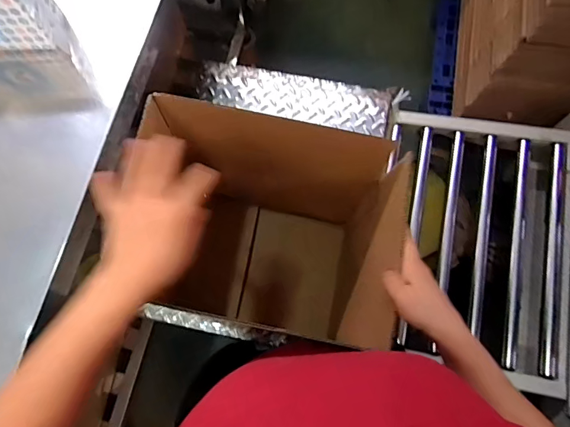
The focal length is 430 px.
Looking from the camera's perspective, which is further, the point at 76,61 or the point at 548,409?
the point at 548,409

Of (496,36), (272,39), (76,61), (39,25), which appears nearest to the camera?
(39,25)

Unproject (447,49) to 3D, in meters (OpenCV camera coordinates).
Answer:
(0.593, -0.602, 1.582)

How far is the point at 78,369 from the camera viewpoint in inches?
14.65

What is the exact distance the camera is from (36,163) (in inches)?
40.60

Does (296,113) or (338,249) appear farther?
(296,113)

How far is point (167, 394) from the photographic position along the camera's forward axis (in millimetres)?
1386

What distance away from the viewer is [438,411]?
0.997 feet

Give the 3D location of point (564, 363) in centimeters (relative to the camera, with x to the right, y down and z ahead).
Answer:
(59.0, 31.6, 91.2)

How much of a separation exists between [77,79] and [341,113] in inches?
23.88

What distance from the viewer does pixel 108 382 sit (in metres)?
1.212

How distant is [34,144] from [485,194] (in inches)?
42.86

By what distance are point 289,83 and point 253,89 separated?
9.4cm

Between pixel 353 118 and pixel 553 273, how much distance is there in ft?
1.924

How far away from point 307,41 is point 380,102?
2.796 feet

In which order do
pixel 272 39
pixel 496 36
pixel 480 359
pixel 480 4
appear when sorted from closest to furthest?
pixel 480 359 < pixel 496 36 < pixel 480 4 < pixel 272 39

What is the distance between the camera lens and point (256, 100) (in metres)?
1.105

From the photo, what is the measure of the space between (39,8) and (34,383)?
644 millimetres

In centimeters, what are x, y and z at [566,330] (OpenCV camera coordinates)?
(60.7, 25.3, 93.2)

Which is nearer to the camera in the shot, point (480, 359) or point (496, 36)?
point (480, 359)

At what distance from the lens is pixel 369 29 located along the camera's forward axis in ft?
5.680

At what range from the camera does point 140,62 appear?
31.47 inches

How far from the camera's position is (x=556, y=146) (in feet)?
3.467
